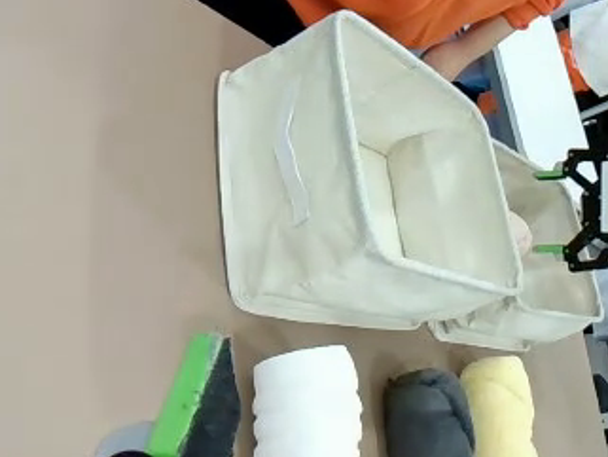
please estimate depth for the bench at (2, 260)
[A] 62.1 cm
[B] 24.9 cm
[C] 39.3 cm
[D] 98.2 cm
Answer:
[C] 39.3 cm
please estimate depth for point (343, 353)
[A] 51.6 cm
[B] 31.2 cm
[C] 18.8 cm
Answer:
[A] 51.6 cm
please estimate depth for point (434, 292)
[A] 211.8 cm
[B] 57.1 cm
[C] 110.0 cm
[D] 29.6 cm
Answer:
[B] 57.1 cm
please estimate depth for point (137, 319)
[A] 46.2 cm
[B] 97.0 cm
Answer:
[A] 46.2 cm
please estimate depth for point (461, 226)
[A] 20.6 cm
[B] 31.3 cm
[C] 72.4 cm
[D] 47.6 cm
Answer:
[C] 72.4 cm
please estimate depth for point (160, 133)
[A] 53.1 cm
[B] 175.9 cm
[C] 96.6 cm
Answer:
[A] 53.1 cm
